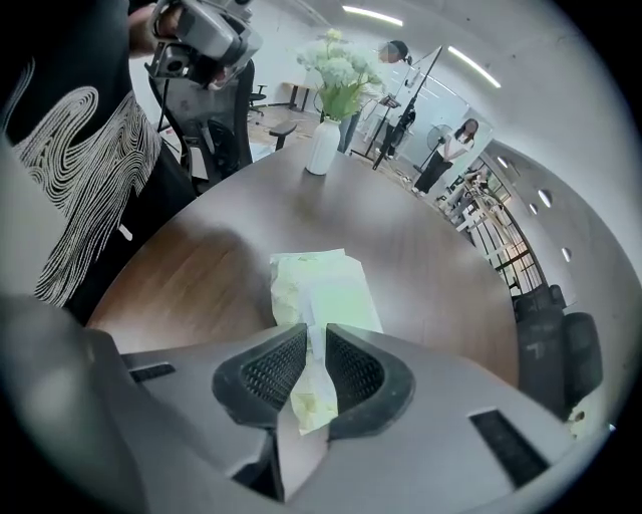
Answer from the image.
From where the picture was taken, the surface at (318, 263) is about 7 inches away.
As the crow flies, the surface at (318, 263) to the surface at (421, 326) is 9 inches.
Of the surface at (358, 241) and the surface at (451, 261), the one nearer the lens is the surface at (358, 241).
Of the two, the surface at (274, 139) and the surface at (342, 192), the one nearest the camera is the surface at (342, 192).
The camera is separated from the surface at (421, 326) by 9 inches.
From the surface at (268, 306) to the surface at (358, 241) it is 7 inches.
